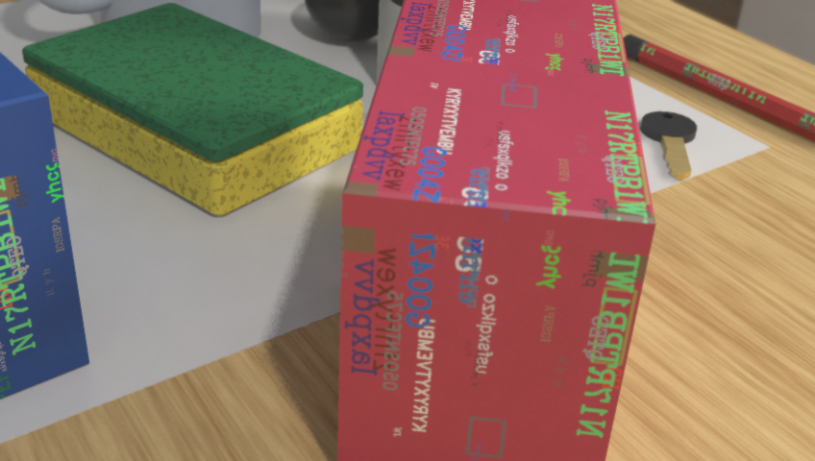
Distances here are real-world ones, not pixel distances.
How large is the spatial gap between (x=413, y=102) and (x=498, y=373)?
6.2 cm

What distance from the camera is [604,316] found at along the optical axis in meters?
0.203

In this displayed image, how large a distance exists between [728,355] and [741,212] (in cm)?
7.9

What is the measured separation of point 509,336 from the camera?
208mm

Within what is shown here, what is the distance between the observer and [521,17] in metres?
0.272

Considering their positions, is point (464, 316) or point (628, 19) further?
point (628, 19)

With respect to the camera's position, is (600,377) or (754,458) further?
(754,458)

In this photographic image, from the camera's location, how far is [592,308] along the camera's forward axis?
0.202 m

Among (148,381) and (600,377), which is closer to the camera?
(600,377)

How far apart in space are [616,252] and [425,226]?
3.6 centimetres

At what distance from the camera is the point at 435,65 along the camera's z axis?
0.799 ft

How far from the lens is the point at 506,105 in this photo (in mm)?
227

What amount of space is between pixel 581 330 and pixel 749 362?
0.305 ft

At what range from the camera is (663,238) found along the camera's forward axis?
0.327 meters

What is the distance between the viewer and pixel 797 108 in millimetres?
393

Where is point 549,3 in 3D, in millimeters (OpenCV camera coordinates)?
(39, -62, 283)

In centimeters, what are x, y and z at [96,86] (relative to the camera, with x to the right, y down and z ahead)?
(-10.2, -4.7, 33.9)

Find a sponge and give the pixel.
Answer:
(198, 104)
